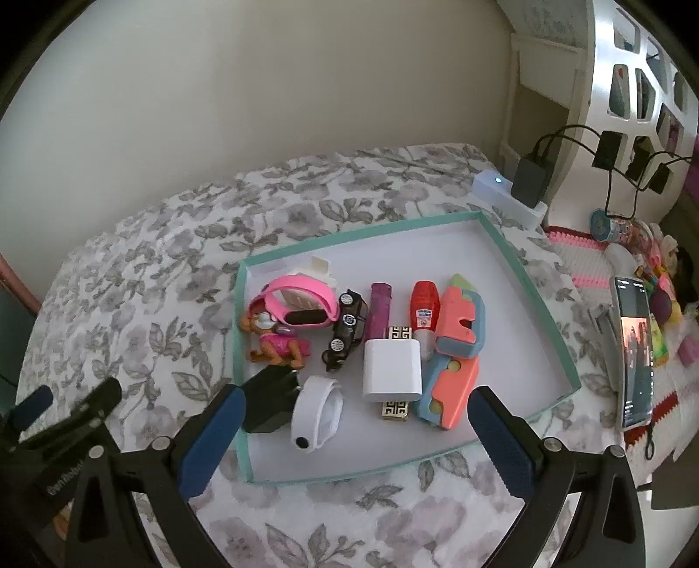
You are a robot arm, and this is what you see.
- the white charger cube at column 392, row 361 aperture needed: 4.0cm
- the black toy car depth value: 22.0cm
